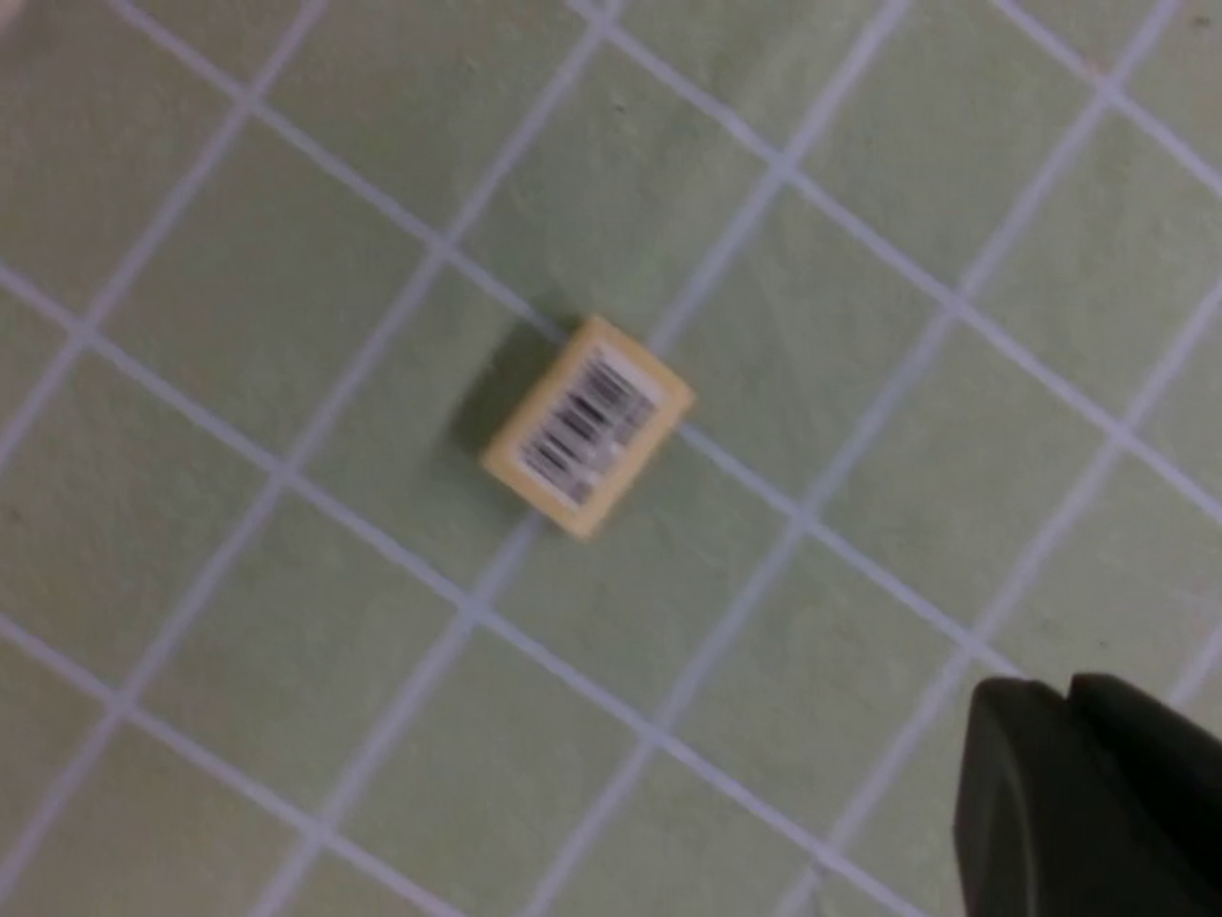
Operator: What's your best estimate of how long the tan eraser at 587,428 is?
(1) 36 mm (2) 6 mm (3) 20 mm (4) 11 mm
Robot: (1) 36 mm
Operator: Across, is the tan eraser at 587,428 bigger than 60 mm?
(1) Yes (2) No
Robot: (2) No
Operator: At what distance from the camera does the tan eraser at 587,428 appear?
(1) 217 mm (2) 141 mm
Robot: (1) 217 mm
